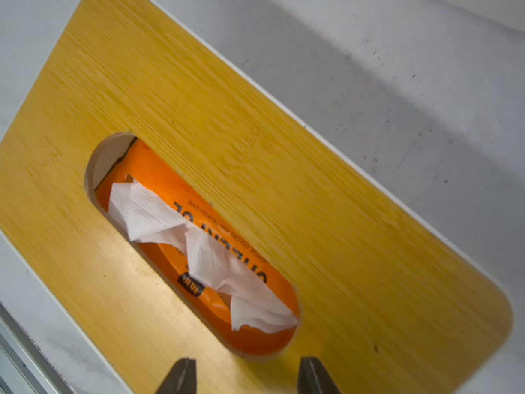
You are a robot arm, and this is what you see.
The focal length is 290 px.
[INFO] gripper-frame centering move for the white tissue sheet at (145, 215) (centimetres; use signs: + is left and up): +4.6, +2.9
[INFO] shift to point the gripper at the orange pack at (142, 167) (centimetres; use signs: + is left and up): +5.0, +4.4
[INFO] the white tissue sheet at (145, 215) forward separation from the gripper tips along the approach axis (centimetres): 4.9
